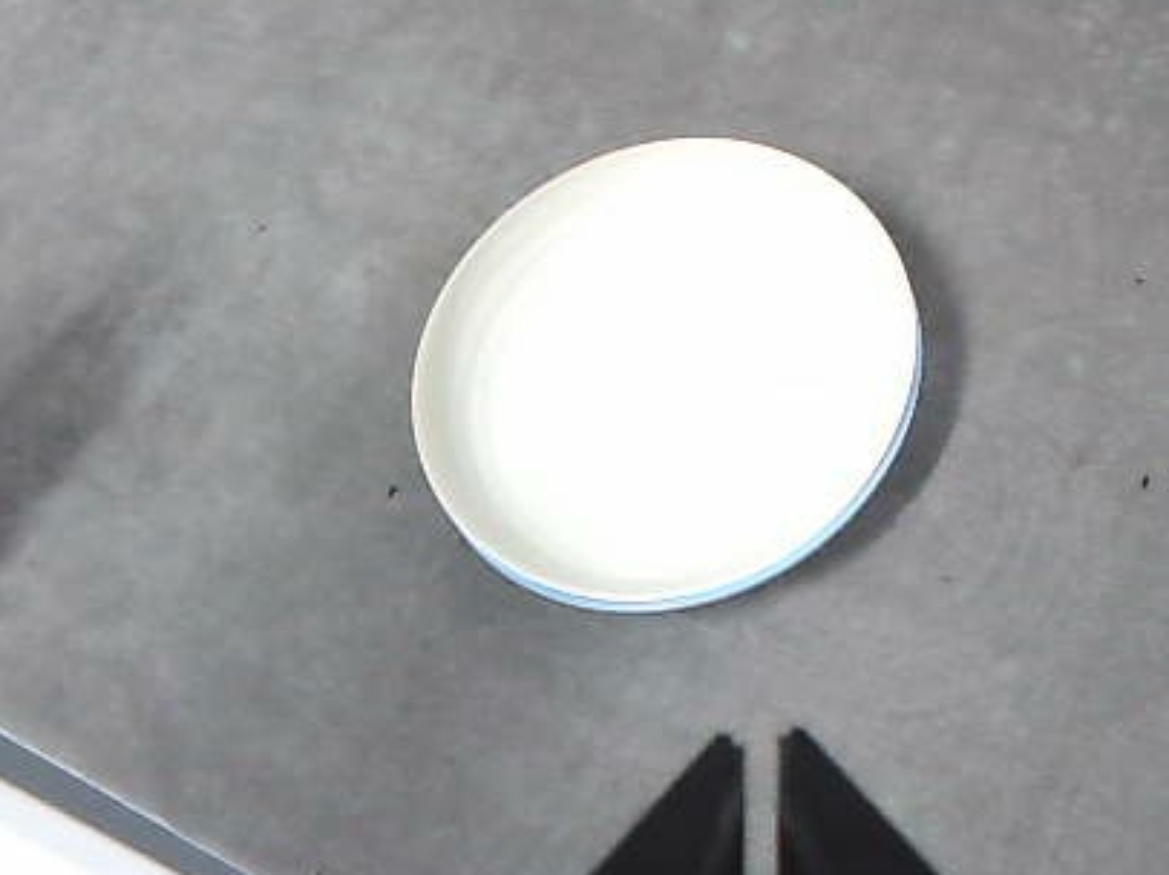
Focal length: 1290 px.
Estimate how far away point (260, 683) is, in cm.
50.9
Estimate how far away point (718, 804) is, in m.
0.10
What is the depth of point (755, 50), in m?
0.61
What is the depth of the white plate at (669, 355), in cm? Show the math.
Real size ≈ 20.1 cm
Edges: (435, 491), (898, 259)
Size in the image = sqrt((898 - 435)^2 + (491 - 259)^2) = 518 px
Depth = focal length * real size / size in the image = 1290 * 20.1 / 518 = 50.1 cm
